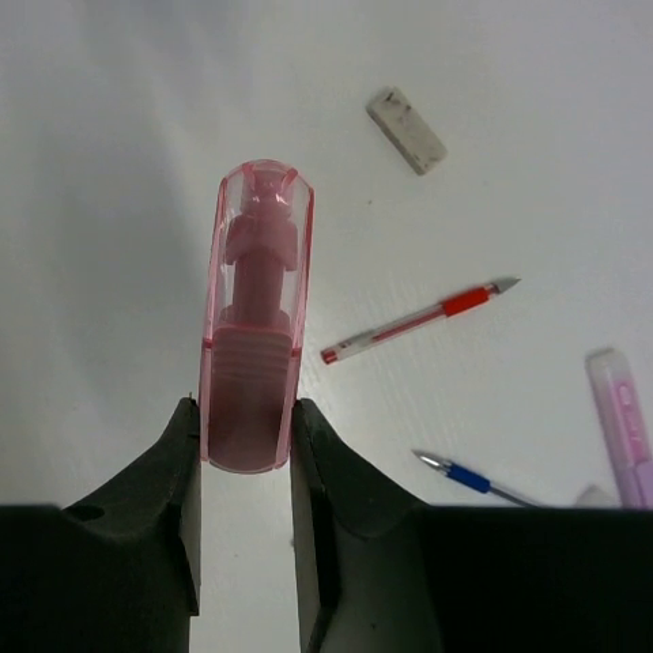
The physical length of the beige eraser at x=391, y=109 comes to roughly 5.6 cm.
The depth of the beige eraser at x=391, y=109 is 33.0 cm.
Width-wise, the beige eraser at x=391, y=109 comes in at 2.4 cm.
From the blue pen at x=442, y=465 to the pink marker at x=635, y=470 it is 12.8 cm.
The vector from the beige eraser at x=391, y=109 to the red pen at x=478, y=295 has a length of 12.9 cm.
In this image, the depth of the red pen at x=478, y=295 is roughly 34.2 cm.
